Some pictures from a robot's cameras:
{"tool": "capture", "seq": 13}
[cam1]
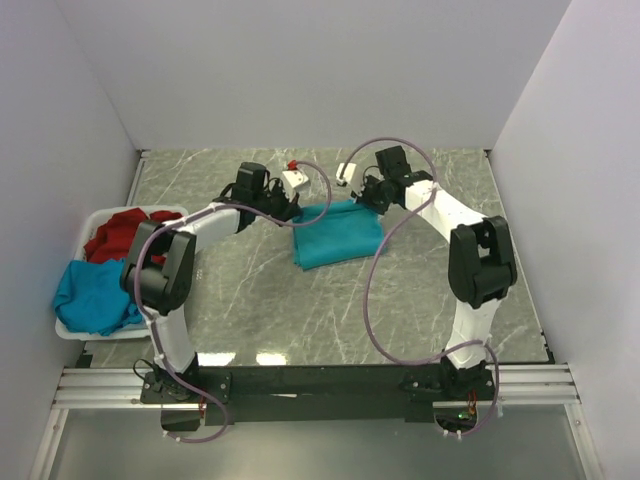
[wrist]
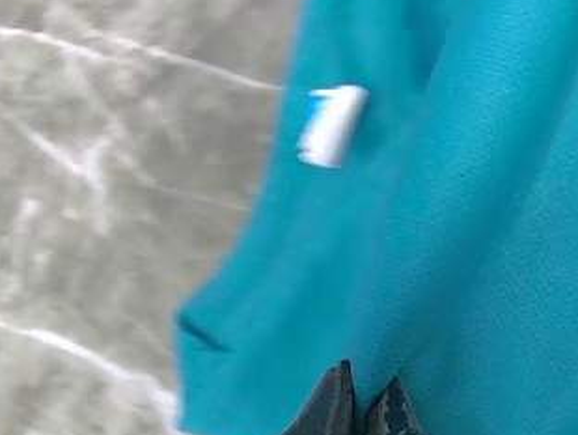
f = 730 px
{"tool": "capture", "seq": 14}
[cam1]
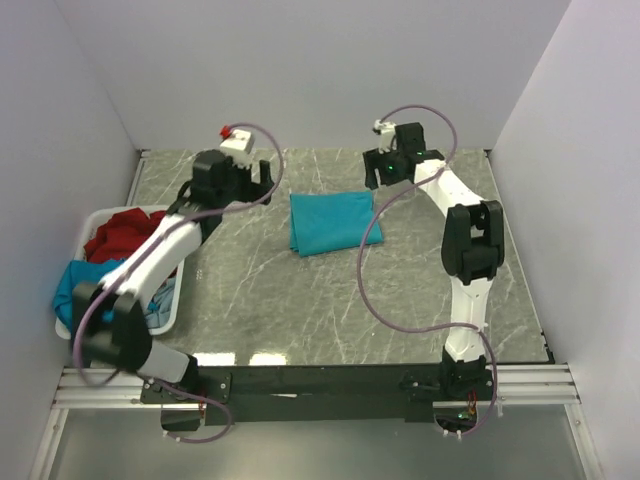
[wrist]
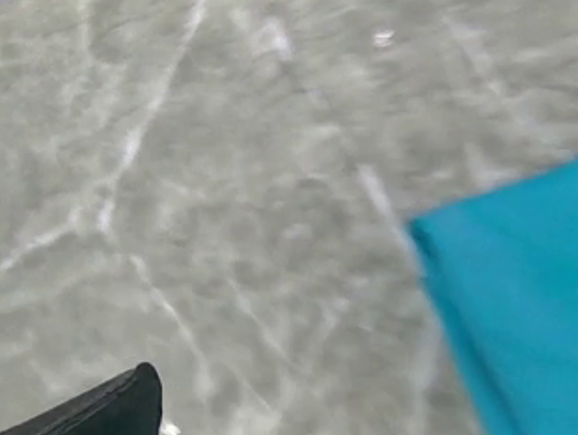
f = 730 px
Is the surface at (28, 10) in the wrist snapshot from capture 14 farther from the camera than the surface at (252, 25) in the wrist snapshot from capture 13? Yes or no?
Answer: yes
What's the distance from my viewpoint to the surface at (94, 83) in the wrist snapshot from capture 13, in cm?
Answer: 28.0 cm
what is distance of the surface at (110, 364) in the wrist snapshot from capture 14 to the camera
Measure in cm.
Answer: 37.1 cm
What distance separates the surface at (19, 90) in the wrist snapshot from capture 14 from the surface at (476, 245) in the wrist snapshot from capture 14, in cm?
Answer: 26.6 cm
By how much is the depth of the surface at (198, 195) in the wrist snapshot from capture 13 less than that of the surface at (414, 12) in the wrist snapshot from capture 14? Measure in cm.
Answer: 19.1 cm
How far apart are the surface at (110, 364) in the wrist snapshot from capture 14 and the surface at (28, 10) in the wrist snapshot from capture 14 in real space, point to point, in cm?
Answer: 21.9 cm
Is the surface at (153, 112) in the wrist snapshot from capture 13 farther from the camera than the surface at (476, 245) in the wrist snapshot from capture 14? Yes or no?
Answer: no
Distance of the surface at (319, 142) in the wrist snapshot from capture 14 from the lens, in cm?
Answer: 41.7 cm
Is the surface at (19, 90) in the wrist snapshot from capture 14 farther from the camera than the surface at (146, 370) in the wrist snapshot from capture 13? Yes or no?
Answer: yes
